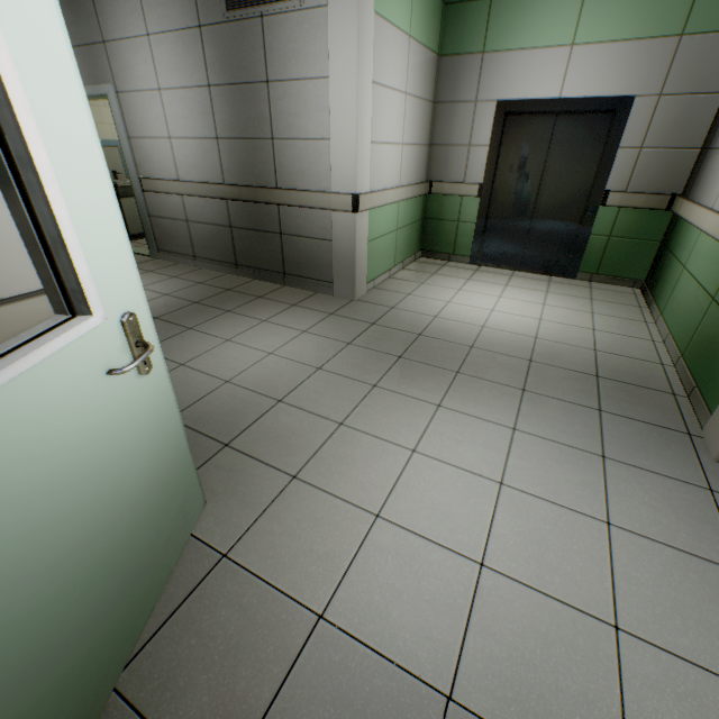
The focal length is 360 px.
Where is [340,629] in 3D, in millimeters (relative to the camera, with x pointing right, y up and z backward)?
(-69, -1006, -1339)

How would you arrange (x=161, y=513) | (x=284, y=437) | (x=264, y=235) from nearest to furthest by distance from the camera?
(x=161, y=513)
(x=284, y=437)
(x=264, y=235)

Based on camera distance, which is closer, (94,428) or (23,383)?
(23,383)

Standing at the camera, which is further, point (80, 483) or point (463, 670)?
point (463, 670)

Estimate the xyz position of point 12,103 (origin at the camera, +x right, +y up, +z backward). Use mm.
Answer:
(-725, 535, -752)

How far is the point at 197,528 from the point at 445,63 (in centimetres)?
589

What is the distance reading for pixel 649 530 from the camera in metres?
1.71

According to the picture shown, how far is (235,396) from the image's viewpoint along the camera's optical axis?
2.58 m

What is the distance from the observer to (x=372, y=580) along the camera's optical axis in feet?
4.91

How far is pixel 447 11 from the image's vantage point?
4484 millimetres

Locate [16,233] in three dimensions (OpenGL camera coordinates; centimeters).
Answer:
(-101, 37, -106)

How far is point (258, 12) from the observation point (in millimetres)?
3346

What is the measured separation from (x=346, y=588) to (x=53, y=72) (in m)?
1.85

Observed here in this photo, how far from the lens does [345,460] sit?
6.79ft

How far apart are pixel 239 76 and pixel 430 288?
309cm

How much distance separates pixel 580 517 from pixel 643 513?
328 millimetres

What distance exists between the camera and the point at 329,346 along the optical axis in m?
3.25

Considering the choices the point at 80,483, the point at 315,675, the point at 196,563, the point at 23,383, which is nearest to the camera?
the point at 23,383

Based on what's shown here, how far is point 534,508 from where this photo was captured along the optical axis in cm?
181

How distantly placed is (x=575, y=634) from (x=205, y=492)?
5.64ft

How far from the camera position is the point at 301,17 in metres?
3.20

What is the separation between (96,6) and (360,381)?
5.41 meters

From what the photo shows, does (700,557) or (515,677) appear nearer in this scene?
(515,677)
